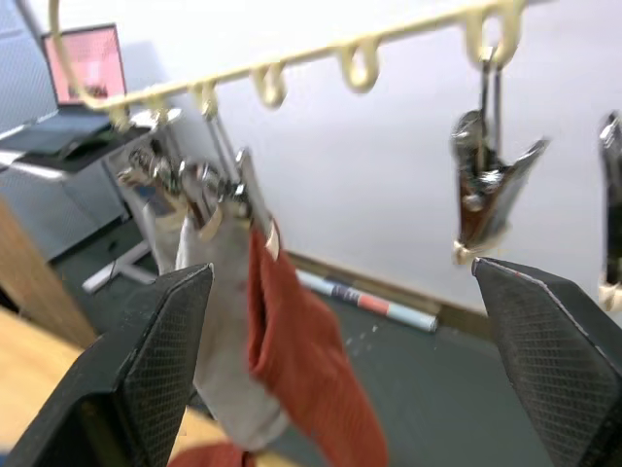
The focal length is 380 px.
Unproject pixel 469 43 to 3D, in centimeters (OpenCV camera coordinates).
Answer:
(5.3, -6.3, 12.6)

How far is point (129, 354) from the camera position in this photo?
0.063m

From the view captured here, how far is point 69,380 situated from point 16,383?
1.255 ft

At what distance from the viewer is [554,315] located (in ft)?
0.238

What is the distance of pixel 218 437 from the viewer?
0.278m

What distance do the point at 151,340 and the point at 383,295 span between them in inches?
46.12

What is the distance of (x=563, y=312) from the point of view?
70mm

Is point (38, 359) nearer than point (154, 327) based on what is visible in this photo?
No

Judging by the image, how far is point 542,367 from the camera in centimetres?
7.6

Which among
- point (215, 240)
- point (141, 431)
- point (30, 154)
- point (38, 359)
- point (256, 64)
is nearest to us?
point (141, 431)

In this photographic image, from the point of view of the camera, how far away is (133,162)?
0.186 metres

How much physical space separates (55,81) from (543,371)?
1514mm

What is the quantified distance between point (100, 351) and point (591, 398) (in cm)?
8.4

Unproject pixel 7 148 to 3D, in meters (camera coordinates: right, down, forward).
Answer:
(-0.817, -0.222, 1.001)

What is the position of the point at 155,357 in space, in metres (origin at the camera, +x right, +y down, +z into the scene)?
(-0.029, 0.023, 0.069)

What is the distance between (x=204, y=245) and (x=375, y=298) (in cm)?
104.7

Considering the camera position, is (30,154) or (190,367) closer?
(190,367)

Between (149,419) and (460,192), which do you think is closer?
(149,419)

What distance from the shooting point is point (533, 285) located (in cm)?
7.9

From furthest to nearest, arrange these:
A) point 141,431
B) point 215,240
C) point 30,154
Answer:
1. point 30,154
2. point 215,240
3. point 141,431

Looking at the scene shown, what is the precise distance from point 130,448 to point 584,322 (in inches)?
3.23

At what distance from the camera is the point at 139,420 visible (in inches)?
2.48

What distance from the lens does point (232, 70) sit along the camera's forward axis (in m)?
0.152
